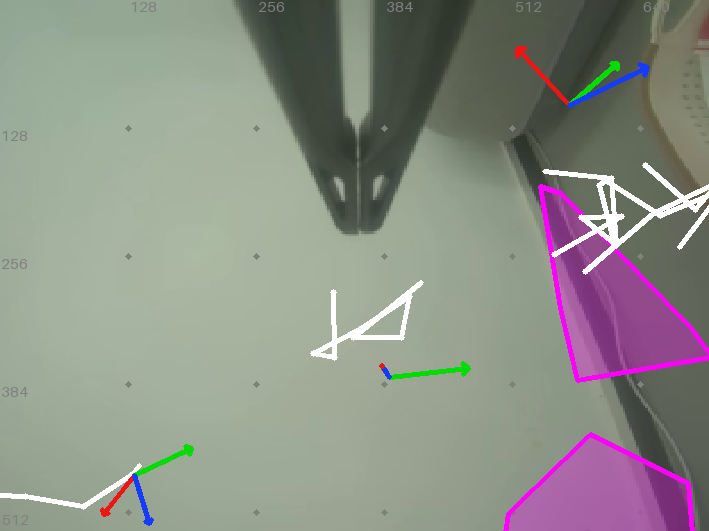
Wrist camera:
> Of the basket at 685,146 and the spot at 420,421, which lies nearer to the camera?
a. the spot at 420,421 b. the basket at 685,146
b
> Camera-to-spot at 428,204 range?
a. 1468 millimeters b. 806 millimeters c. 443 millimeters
b
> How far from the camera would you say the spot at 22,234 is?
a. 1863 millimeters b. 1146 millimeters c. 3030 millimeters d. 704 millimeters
d
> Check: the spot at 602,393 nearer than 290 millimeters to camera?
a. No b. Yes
a
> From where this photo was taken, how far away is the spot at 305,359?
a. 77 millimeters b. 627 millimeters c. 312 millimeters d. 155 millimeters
b
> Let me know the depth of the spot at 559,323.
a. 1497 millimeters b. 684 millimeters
b
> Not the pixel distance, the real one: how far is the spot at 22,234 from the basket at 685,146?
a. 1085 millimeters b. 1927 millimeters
a
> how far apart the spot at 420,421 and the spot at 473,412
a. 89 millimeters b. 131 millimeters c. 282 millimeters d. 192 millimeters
a
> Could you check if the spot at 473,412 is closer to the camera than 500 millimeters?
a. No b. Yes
a
